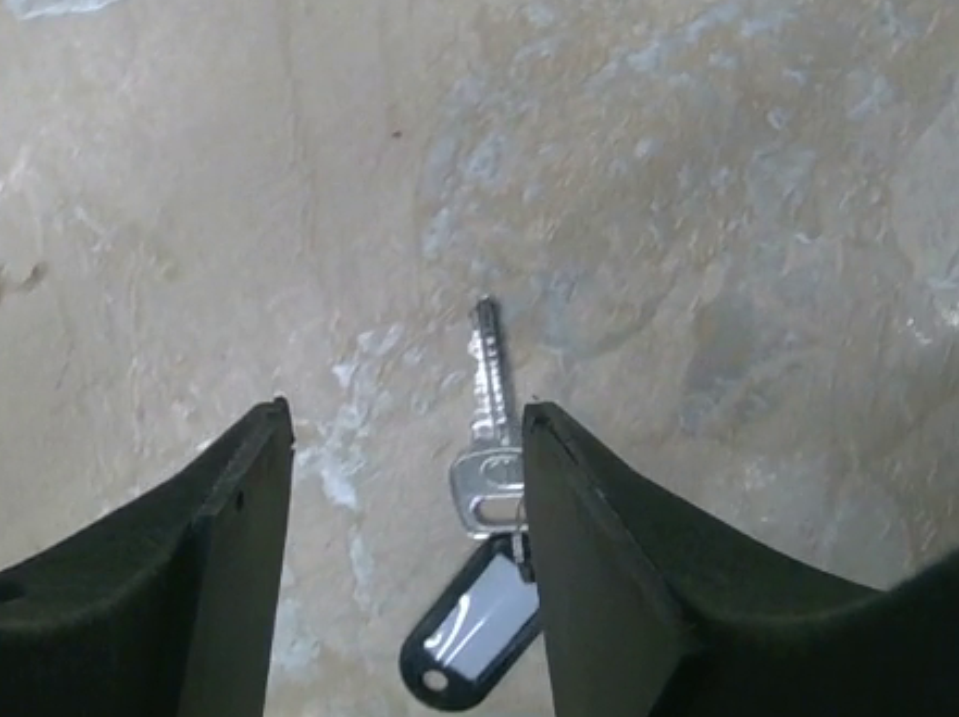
Operator: What forward advance puts the fingertips level with the black-tagged key near (486, 450)? I need it in inches. Tell me briefly.
Robot: Still 1.1 in.
Operator: Which side of the fingers is the black-tagged key near (486, 450) on, and how far over? I need it in inches. Tell me briefly.
Robot: Approximately 0.6 in to the right.
